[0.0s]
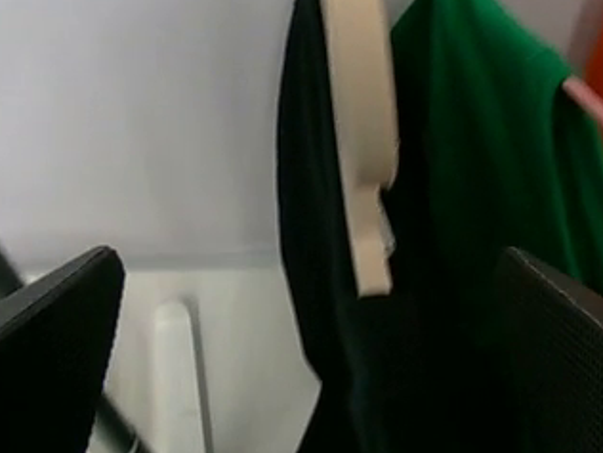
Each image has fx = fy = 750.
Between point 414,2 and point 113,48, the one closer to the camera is point 414,2.
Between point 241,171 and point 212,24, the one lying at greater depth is point 241,171.
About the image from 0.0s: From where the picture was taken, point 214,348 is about 619 mm away.
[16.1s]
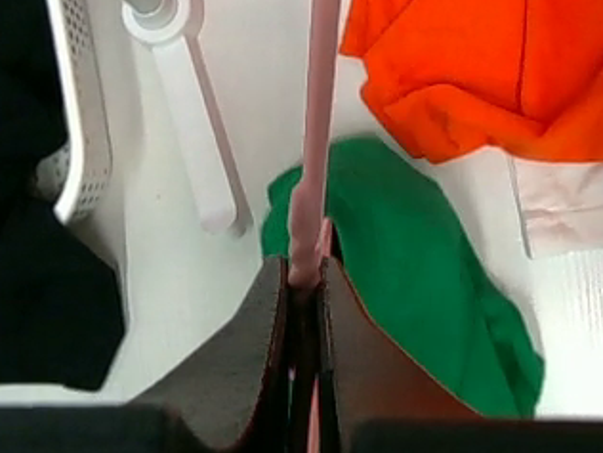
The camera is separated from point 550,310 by 506 mm.
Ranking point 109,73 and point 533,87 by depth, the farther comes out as point 109,73.
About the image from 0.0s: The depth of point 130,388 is 604 mm.
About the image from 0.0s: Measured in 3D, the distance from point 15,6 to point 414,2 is 234 mm.
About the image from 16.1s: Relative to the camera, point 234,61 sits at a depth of 565 mm.
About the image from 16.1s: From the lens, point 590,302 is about 500 mm away.
